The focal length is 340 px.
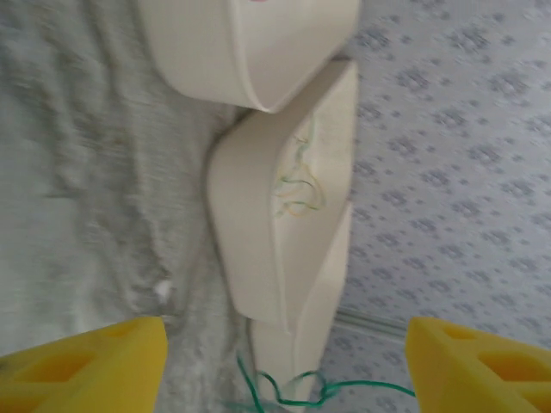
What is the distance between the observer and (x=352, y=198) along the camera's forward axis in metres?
0.70

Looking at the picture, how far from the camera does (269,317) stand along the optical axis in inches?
14.93

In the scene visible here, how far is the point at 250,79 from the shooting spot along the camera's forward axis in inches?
11.51

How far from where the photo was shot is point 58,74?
0.17 metres

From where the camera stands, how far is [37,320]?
0.18 m

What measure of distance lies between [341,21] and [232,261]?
35.2cm

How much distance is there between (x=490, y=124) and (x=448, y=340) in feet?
1.82

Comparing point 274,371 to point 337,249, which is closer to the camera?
point 274,371

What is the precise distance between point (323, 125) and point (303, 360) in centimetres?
44.6

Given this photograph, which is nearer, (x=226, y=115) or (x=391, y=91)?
(x=226, y=115)

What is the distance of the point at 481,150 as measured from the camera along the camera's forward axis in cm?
54.9

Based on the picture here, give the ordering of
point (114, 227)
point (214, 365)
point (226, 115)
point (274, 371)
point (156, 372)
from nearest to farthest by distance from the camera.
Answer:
1. point (156, 372)
2. point (114, 227)
3. point (226, 115)
4. point (214, 365)
5. point (274, 371)

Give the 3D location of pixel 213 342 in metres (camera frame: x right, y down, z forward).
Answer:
(-0.077, 0.156, 0.387)

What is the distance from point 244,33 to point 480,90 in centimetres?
37.4

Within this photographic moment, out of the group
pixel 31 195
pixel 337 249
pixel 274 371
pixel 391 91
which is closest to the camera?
pixel 31 195

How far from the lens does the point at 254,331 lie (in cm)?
47.3

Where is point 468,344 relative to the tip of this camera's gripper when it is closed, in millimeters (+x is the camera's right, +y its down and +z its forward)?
(39, -5, -21)

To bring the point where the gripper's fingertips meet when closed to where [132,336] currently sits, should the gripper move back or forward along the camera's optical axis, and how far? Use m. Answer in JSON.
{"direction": "back", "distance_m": 0.017}

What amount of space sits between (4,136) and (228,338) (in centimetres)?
34.4

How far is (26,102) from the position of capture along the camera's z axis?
16.0 centimetres

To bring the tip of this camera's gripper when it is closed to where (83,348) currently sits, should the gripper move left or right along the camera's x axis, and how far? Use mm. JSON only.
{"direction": "left", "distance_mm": 44}

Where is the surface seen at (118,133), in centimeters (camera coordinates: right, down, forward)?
(-10.3, -4.7, 21.4)

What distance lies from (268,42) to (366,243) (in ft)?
1.73

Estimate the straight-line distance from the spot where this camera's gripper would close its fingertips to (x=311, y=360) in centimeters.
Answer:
61.8

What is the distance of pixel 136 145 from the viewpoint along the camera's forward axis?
0.23 m

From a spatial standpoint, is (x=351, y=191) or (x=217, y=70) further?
(x=351, y=191)

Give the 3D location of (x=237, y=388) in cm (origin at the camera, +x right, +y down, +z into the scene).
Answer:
(-6.1, 26.1, 48.3)
